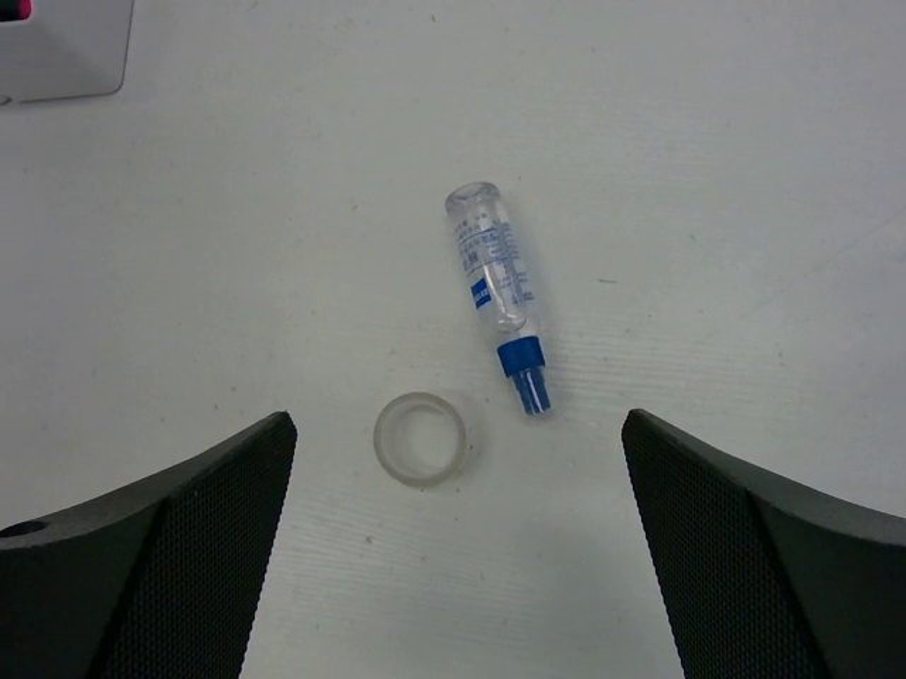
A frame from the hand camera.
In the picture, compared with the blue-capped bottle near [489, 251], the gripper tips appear lower.
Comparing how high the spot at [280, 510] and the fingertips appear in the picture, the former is lower.
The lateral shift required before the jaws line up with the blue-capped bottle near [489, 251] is 1.4 cm right.
